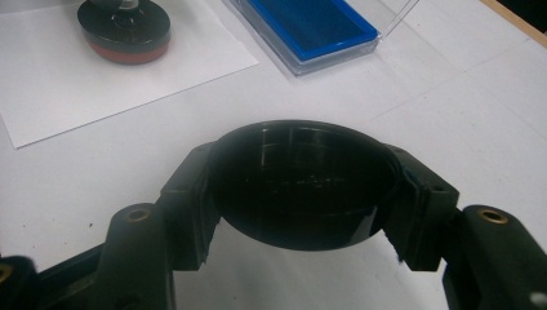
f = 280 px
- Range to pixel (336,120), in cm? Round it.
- Around 19 cm.
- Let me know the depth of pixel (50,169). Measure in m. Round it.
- Around 0.14 m.
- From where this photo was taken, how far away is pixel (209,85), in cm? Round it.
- Around 18 cm.
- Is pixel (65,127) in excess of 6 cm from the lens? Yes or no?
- Yes.
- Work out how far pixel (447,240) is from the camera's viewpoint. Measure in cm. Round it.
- Around 7 cm.
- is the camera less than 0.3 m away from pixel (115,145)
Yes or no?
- Yes.
